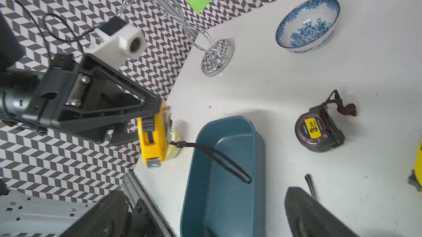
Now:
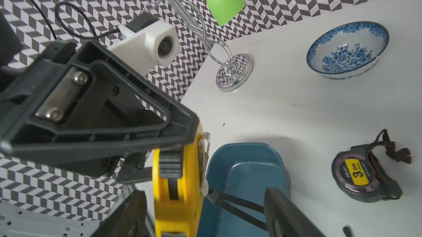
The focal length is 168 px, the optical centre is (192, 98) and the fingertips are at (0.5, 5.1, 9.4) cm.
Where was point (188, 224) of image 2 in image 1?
[160, 153]
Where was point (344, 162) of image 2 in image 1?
[304, 122]
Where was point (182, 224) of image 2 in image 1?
[157, 153]
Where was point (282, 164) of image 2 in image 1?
[255, 131]
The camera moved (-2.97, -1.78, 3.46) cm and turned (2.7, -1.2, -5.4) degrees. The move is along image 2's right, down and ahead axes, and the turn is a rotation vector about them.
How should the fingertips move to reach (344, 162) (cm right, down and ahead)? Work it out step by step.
In image 1: (304, 122)
Lens distortion: small
Corrected for the turn = (304, 122) rotated by (-2.7, 1.2, 5.4) degrees = (307, 141)
Shift in x = 307 − 344 = -37 px
Pixels from centre = 307 − 192 = 115 px
Depth = (focal length × move right − pixels from centre × move ahead) ÷ shift = (168 × (-2.97) − 115 × 3.46) ÷ (-37) = (-498.96 − 397.9) ÷ (-37) = -896.86 ÷ (-37) = 24.2 cm
Right of the camera ≈ 21.8 cm
Down from the camera ≈ 8.6 cm
From the fingertips = (right, down, depth) − fingertips = (21.8, 8.6, 24.2) − (0.5, 5.1, 9.4) = (21.3, 3.5, 14.8) cm
Between the fingers? no
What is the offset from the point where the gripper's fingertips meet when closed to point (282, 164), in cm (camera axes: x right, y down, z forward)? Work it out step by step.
In image 1: (255, 131)
Lens distortion: small
Corrected for the turn = (255, 131) rotated by (-2.7, 1.2, 5.4) degrees = (256, 146)
Shift in x = 256 − 282 = -26 px
Pixels from centre = 256 − 192 = 64 px
Depth = (focal length × move right − pixels from centre × move ahead) ÷ shift = (168 × (-2.97) − 64 × 3.46) ÷ (-26) = (-498.96 − 221.44) ÷ (-26) = -720.4 ÷ (-26) = 27.7 cm
Right of the camera ≈ 14.8 cm
Down from the camera ≈ 10.2 cm
From the fingertips = (right, down, depth) − fingertips = (14.8, 10.2, 27.7) − (0.5, 5.1, 9.4) = (14.3, 5.1, 18.3) cm
Between the fingers? no
